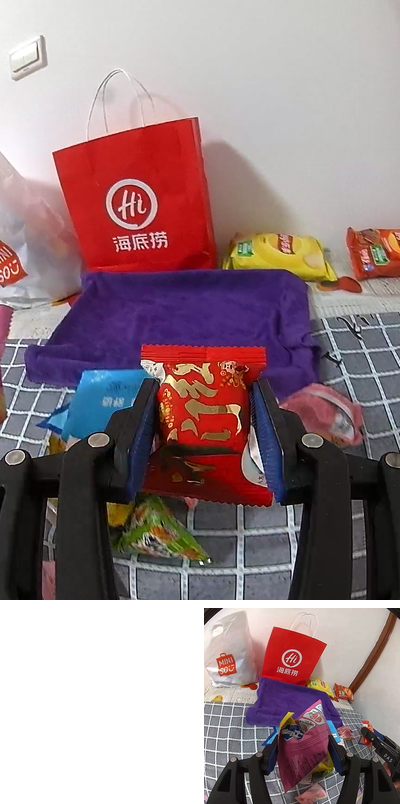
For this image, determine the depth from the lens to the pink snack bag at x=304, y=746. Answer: About 0.086 metres.
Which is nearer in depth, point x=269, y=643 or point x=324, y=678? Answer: That would be point x=269, y=643.
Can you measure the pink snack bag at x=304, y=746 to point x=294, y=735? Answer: Roughly 0.019 metres.
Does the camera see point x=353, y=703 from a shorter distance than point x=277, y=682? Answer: nope
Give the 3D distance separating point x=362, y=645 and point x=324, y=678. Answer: Best guess: 0.396 metres.
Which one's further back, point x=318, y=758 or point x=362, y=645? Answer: Point x=362, y=645 sits farther back.
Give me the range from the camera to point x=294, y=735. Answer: About 0.100 metres from the camera.
